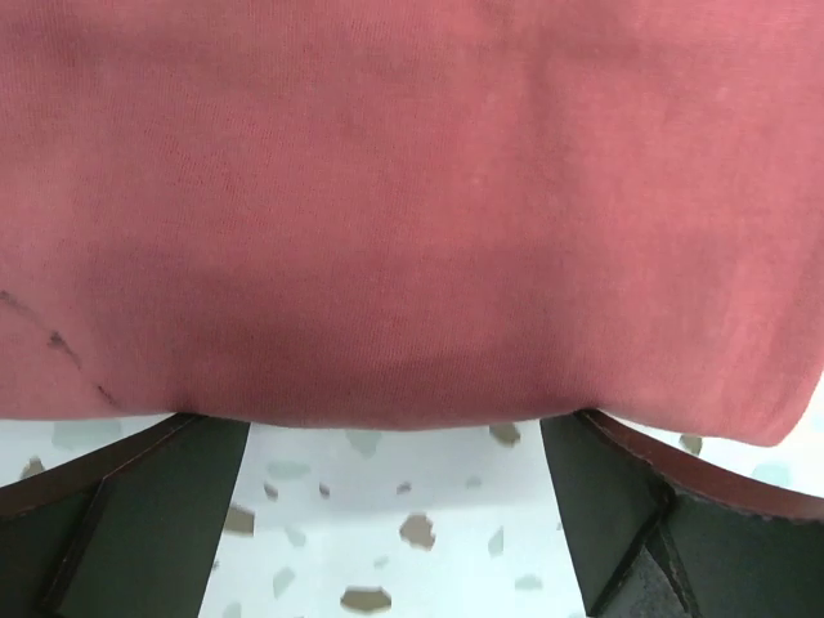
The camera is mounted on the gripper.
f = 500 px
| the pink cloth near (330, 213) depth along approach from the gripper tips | 0.6 in |
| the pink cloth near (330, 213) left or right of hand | Left |
